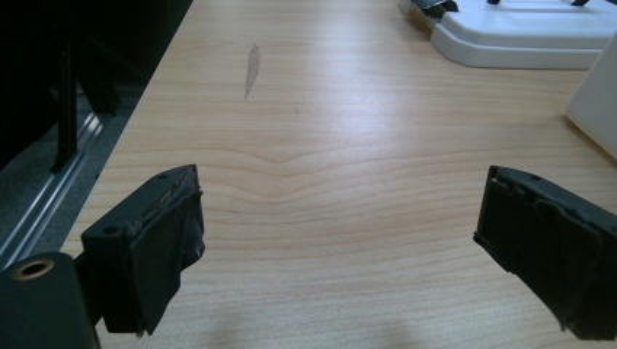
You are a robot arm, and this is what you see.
**Say how much deeper pixel (162, 77) sits than pixel (291, 229). Roughly is fine.**
3 in

**Which is closer: pixel (304, 32), pixel (99, 119)?**
pixel (304, 32)

**How far off is pixel (258, 143) from whoever took this picture? Roughly is fine.**
7 in

**Which one is deeper in the image, pixel (240, 306) or pixel (392, 35)?**
pixel (392, 35)

**How far are pixel (304, 32) and pixel (99, 119) from each other? Roughly is fine.**
39 in

**Any idea how far pixel (291, 229) is from pixel (162, 77)? Roughly is fine.**
6 in

**Between pixel (240, 306) and pixel (258, 143), what's the distance? Roughly is fine.**
4 in

